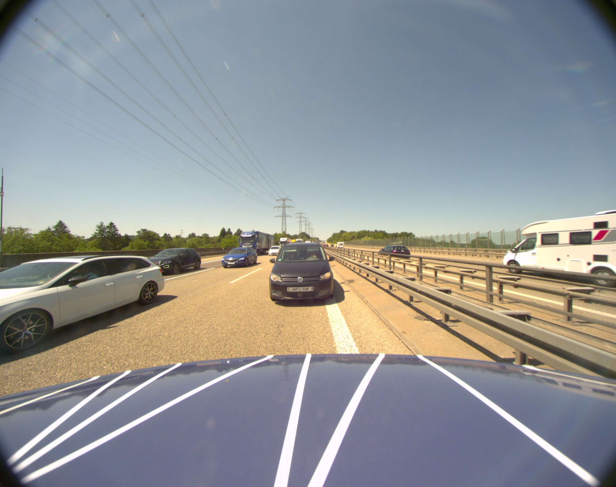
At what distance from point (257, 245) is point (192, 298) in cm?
2728

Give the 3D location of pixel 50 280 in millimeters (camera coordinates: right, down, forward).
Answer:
(-5613, 738, 4694)

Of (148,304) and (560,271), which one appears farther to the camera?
(560,271)

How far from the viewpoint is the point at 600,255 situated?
8.37 m

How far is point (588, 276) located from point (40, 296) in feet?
54.8

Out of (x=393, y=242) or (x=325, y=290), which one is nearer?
(x=325, y=290)

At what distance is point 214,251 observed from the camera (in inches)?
1481

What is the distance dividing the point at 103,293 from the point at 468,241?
40045 mm

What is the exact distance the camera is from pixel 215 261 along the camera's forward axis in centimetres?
2422

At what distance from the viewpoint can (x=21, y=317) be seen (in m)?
3.35

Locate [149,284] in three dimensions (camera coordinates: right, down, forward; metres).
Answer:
(-4.46, 1.07, 6.03)

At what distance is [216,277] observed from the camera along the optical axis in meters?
11.8

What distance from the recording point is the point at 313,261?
22.7 feet

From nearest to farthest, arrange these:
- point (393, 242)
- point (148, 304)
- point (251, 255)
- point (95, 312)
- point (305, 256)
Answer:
1. point (95, 312)
2. point (148, 304)
3. point (305, 256)
4. point (251, 255)
5. point (393, 242)

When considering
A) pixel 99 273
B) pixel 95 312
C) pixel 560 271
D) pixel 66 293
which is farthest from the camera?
pixel 560 271

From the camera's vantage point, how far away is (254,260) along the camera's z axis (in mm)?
18241

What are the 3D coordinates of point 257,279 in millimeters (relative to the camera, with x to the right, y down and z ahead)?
(-2600, 1673, 10815)

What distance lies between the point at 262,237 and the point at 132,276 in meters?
31.9

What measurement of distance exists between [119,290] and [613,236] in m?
15.9

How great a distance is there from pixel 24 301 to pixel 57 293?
48 cm

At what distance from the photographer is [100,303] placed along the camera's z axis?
462 centimetres

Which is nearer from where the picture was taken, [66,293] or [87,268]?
[66,293]

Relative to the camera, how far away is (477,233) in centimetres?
3101
